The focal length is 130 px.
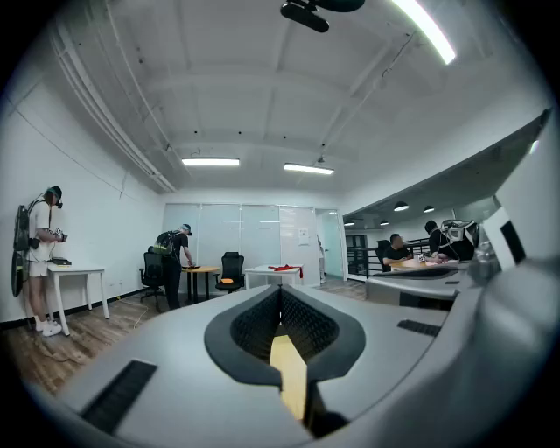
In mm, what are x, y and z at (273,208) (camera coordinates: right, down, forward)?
(-181, -368, 3673)

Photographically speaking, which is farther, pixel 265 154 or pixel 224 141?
pixel 265 154

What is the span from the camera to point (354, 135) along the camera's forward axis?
2.762 metres

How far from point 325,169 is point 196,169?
11.389ft

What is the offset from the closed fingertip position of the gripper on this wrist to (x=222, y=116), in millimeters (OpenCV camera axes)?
(-1204, -2254, 2109)

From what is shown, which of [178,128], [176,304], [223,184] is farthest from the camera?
[223,184]

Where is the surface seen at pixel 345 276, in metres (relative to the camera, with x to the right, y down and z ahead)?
(2.071, 1.754, 3.789)

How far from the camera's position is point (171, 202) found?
9.791 feet

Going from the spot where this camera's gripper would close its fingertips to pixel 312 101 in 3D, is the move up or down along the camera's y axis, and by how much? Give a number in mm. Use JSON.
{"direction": "up", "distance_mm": 2478}

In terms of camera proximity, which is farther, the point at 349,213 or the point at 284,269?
the point at 349,213

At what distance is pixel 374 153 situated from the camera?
281.1 cm

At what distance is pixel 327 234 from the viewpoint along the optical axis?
4305mm

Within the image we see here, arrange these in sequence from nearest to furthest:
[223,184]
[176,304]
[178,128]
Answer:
[176,304] < [178,128] < [223,184]

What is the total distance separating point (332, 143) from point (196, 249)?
4430mm

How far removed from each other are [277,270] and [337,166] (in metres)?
3.497

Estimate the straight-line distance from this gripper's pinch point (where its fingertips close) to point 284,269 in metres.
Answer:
2.286

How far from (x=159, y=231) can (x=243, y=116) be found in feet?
11.351

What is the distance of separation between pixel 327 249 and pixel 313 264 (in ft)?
4.222

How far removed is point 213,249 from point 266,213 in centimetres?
165.7

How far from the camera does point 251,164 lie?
358.6cm

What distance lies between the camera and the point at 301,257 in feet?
11.745

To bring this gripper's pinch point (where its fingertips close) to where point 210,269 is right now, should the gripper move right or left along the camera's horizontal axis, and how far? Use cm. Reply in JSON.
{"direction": "left", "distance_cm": 141.7}

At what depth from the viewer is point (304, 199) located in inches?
156.95

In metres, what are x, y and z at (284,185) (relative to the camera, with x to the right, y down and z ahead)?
(0.148, -1.090, 3.933)

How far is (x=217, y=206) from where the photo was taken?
329.5 centimetres

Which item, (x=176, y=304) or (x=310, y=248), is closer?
(x=176, y=304)

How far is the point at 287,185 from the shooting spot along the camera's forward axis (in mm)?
3956
